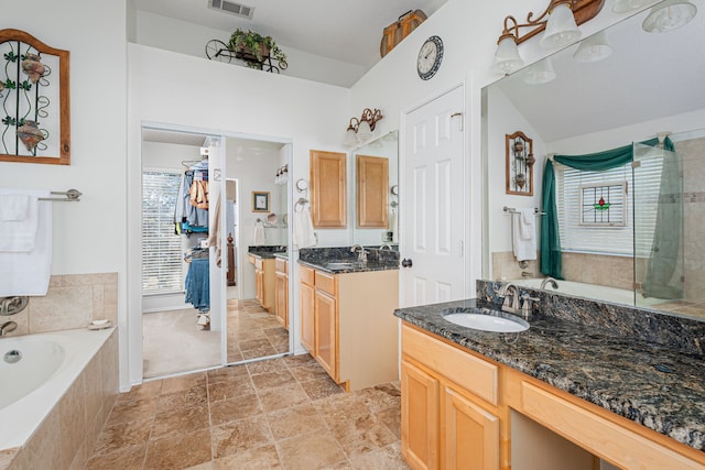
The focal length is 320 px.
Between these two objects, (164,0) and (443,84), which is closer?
(443,84)

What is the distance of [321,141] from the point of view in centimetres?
329

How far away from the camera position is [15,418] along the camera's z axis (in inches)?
47.2

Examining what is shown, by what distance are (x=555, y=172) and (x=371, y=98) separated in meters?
1.95

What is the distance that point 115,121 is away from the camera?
7.99 feet

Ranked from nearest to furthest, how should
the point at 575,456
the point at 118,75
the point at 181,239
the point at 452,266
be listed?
the point at 575,456
the point at 452,266
the point at 118,75
the point at 181,239

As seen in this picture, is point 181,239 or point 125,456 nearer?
point 125,456

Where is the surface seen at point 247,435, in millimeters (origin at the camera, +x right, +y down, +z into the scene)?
(-626, 1193, 1924)

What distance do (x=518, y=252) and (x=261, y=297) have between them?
232 cm

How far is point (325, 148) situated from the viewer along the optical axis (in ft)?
10.9

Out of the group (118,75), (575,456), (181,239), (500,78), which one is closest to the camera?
(575,456)

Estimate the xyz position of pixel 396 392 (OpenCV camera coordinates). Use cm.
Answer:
(33, 119, 244)

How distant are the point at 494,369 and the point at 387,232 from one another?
1.86m

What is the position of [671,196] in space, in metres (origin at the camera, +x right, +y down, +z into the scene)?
(1.10, -0.13, 1.11)

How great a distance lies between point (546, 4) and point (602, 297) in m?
1.33

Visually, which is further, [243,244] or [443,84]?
[243,244]

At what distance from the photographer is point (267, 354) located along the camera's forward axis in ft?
10.1

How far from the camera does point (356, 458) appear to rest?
5.69 feet

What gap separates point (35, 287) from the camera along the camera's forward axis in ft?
6.89

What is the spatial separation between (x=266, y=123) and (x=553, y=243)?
2573mm

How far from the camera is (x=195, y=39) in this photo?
3145 millimetres

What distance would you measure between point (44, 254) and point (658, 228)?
10.8 ft

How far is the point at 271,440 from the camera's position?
188 centimetres
